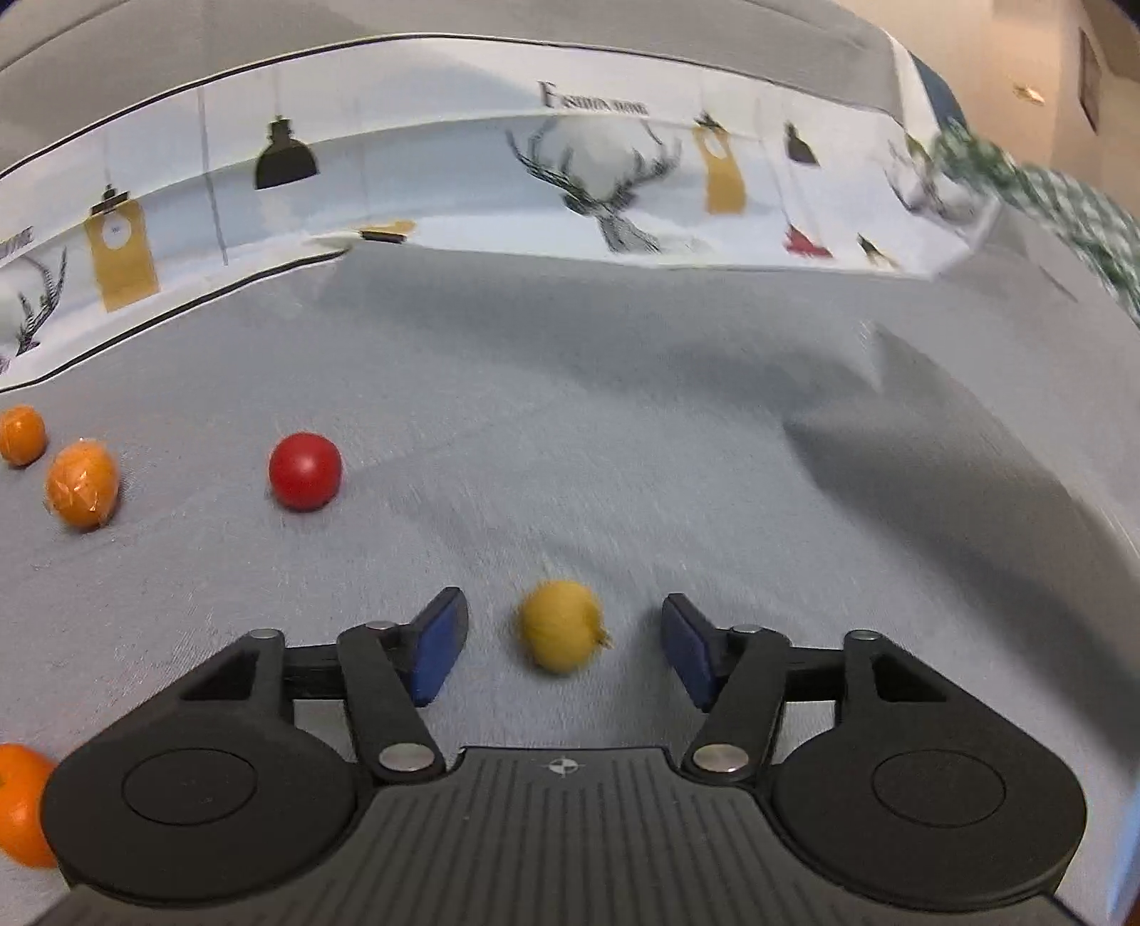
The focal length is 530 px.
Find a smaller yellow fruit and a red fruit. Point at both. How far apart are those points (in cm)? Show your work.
Smaller yellow fruit: pixel (561, 625), depth ≈ 13.9 cm
Red fruit: pixel (305, 471), depth ≈ 18.5 cm
Difference in the image plane ≈ 10.6 cm
Depth difference = 18.5 - 13.9 = 4.6 cm
Straight-line distance = √(difference in the image plane² + depth difference²) = √(10.6² + 4.6²) = 11.6 cm
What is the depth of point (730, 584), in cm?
17.1
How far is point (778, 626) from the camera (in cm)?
15.7
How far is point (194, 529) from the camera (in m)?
0.172
